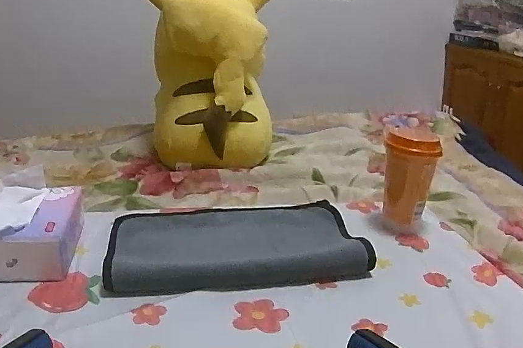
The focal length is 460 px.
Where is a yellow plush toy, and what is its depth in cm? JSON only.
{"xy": [215, 74], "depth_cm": 79.6}
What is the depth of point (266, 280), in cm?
48.9
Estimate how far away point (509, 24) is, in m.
1.48
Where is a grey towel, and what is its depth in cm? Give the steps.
Position in the image: (230, 249)
Edge pixels: (104, 257), (367, 240)
Size in the image = sqrt((367 - 104)^2 + (257 - 240)^2) = 264 px
Actual size: about 30.3 cm
Distance = focal length * actual size / size in the image = 460 * 30.3 / 264 = 52.8 cm
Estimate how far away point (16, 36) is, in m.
1.63
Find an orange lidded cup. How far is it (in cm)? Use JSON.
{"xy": [411, 181], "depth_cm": 56.3}
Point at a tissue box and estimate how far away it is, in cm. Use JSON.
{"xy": [34, 236], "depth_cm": 47.5}
